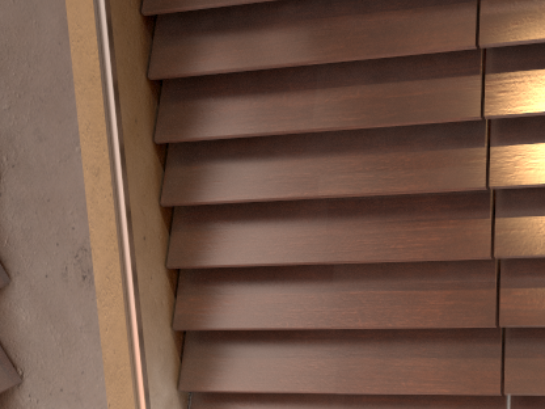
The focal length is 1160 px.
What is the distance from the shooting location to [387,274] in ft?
10.9

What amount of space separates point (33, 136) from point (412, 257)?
1402mm

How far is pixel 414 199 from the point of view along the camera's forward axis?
328 centimetres

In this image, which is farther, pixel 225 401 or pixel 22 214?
pixel 225 401

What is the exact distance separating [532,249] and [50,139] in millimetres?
1505

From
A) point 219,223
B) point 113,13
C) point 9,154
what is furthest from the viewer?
point 219,223

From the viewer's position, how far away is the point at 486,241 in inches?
124

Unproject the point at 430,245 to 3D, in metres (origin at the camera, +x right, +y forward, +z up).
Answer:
(0.44, 3.21, -0.11)

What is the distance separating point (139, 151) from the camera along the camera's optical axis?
11.1 ft

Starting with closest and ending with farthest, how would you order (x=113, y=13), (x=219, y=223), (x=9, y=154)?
(x=9, y=154) < (x=113, y=13) < (x=219, y=223)

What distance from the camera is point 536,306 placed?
10.3 ft

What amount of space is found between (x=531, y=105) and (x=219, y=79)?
93 centimetres

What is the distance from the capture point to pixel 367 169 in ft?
10.7

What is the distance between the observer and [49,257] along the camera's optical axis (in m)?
2.13

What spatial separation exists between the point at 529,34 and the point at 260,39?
0.77 meters

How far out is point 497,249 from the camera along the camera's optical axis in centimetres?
314

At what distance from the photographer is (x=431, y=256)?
10.5 ft

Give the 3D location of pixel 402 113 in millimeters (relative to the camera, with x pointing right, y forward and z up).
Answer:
(358, 3187, 250)

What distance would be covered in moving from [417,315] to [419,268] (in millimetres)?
140

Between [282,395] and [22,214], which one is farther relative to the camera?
[282,395]

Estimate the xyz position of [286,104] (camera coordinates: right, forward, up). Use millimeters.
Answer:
(40, 3335, 288)
